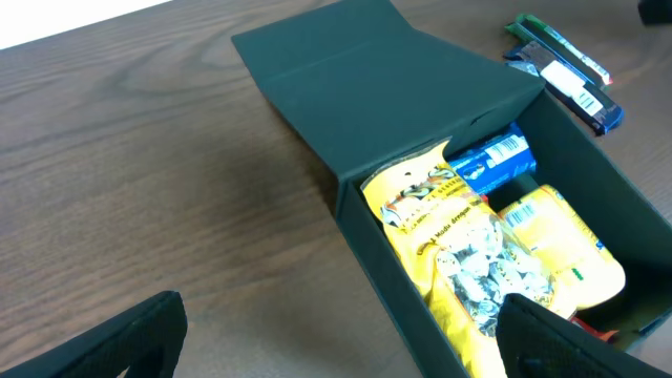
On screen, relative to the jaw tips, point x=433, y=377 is lower.
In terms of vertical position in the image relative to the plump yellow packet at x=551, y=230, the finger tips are further down.
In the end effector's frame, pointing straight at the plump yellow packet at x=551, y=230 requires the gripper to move down.
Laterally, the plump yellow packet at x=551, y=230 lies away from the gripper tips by 17 centimeters right.
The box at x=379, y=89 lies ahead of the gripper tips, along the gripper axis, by 25 centimeters.
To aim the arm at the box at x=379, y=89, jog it 4 centimeters right and 2 centimeters up.
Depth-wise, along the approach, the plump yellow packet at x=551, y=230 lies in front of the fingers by 15 centimeters.
